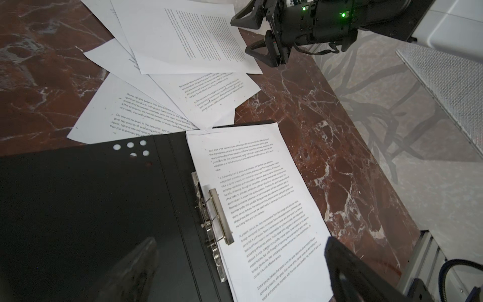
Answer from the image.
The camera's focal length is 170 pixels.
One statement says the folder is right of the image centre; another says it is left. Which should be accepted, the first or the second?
The second
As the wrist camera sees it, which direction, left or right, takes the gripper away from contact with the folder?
Right
